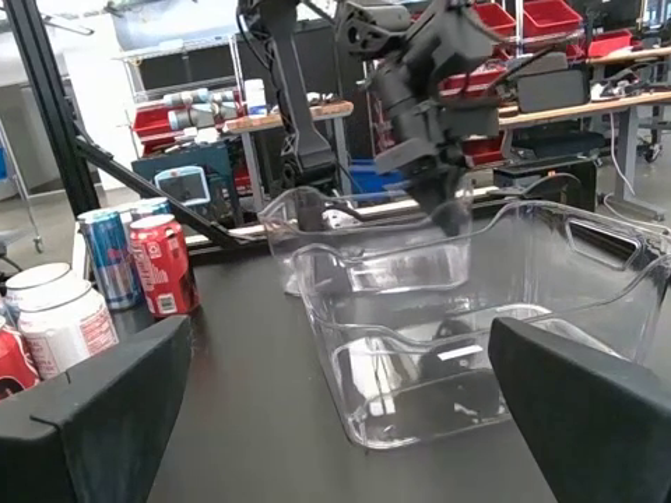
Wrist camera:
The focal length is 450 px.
From where the picture was taken, the spot at pixel x=195, y=83 is about three hundred forty-nine centimetres away.
The spot at pixel x=109, y=49 is more remote from the camera than the spot at pixel x=663, y=37 by seventy-seven centimetres.
The z-distance from the camera to the spot at pixel x=650, y=99 is two hundred fifty-one centimetres.
The spot at pixel x=568, y=136 is at a depth of two hundred seventy-one centimetres.
In this image, the depth of the spot at pixel x=320, y=429 is roughly thirty-five centimetres.
From the lens, the spot at pixel x=161, y=169 is about two hundred sixty-five centimetres away.
